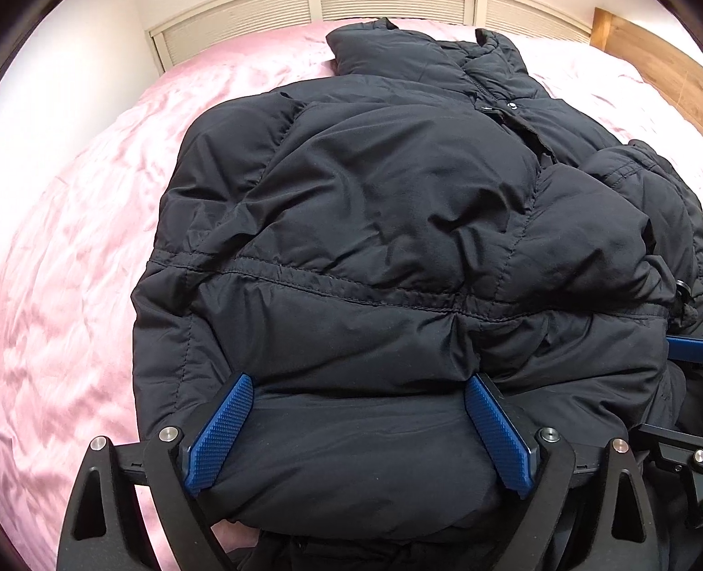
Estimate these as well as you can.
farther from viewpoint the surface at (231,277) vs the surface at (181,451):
The surface at (231,277)
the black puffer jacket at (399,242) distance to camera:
9.4 cm
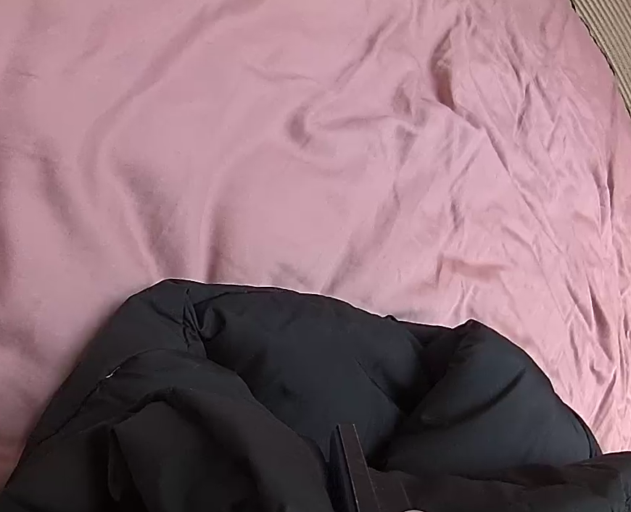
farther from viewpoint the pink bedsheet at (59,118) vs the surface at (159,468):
The pink bedsheet at (59,118)
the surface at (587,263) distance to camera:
47.3 cm
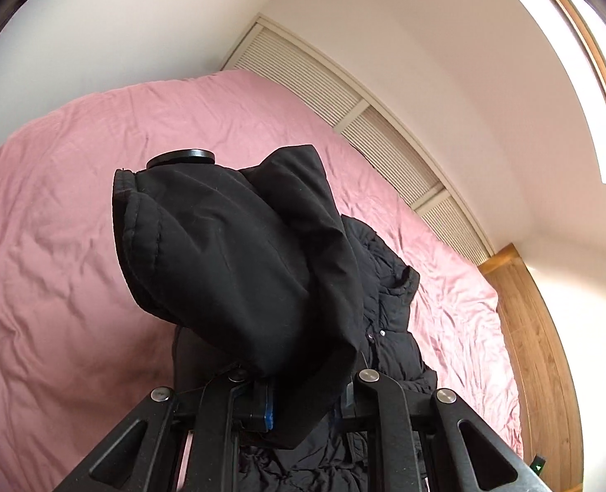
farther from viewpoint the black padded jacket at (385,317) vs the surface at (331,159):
The surface at (331,159)
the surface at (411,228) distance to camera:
110.6 cm
